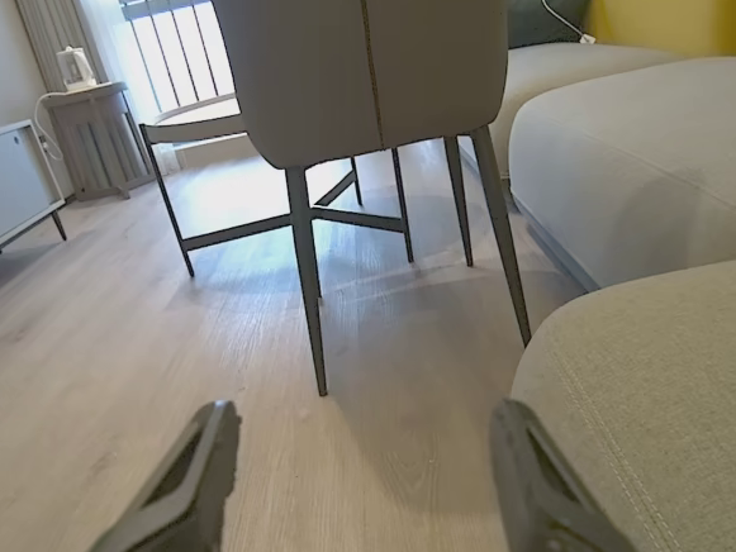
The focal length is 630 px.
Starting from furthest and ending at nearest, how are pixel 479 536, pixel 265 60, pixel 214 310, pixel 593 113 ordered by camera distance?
pixel 214 310 > pixel 593 113 > pixel 265 60 > pixel 479 536

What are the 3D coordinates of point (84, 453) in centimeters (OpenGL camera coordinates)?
(-51.7, -32.4, -110.9)

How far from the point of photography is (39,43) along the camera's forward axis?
11.394ft

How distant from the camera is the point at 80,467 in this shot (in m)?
1.071

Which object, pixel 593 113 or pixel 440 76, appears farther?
pixel 593 113

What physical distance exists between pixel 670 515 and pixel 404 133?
2.492ft

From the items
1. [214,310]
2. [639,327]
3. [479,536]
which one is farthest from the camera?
[214,310]

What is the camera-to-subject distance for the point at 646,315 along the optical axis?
1.518 ft

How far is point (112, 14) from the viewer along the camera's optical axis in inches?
138.96

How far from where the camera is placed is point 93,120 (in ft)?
10.756

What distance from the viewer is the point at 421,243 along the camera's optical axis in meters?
1.716

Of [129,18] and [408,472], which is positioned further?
[129,18]

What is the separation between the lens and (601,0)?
2335 millimetres

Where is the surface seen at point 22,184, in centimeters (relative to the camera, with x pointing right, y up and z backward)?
(-132.5, 35.2, -238.6)

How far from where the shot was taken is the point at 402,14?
0.885 meters

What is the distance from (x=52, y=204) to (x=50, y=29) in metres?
1.441

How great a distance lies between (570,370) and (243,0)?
0.695m

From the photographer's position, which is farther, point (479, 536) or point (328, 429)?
point (328, 429)

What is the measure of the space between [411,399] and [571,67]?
3.949ft

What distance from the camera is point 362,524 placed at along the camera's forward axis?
31.55 inches

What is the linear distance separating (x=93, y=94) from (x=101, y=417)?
2.426 metres

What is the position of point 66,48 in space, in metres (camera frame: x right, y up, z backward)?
(-1.542, 1.163, -3.225)

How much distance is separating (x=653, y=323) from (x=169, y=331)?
129.8 centimetres
